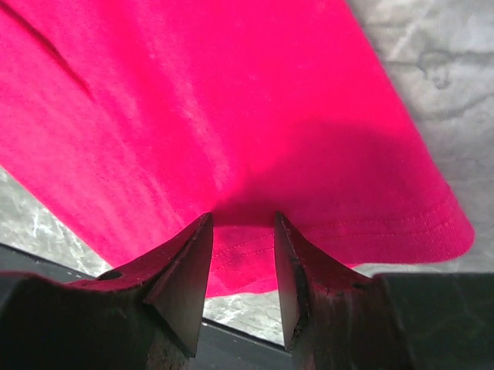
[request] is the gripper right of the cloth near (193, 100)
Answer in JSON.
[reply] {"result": true}
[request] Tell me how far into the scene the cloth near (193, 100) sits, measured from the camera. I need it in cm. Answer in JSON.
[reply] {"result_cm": 12.6}
